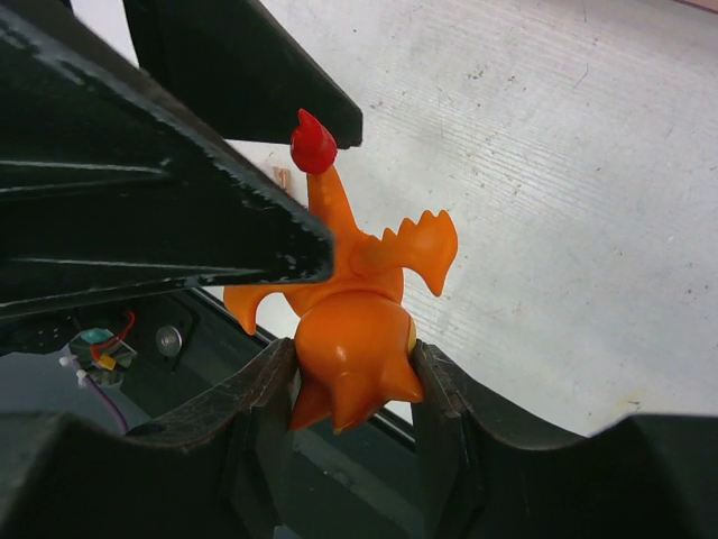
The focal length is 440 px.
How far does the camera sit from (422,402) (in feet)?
0.38

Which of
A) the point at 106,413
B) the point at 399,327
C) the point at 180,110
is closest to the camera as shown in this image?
the point at 180,110

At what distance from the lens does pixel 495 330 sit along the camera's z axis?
0.34 m

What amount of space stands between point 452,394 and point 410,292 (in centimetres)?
26.4

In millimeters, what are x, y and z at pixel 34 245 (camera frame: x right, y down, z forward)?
(-64, -4, 86)

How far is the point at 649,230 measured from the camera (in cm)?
29.9

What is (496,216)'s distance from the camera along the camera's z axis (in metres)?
0.33

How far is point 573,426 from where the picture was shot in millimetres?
323

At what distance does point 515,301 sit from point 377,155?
0.512 feet

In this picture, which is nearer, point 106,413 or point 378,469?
point 378,469

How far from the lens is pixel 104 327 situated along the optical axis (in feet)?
1.39

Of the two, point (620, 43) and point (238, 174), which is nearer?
point (238, 174)

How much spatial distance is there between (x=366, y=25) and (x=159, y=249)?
1.073 feet

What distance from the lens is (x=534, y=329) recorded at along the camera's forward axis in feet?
1.07

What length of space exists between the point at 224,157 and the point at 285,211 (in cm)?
1.5

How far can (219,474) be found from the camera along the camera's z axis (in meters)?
0.07

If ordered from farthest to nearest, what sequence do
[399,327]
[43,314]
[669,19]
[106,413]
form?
1. [106,413]
2. [43,314]
3. [669,19]
4. [399,327]

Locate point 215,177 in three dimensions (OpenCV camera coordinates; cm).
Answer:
(-2.5, -1.6, 7.9)

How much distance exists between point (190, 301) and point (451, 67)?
12.16 inches

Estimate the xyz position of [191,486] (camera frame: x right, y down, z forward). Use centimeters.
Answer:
(-2.3, 3.1, 6.2)

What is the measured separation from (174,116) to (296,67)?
0.08 metres

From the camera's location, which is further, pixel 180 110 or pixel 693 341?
pixel 693 341

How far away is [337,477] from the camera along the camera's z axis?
386mm
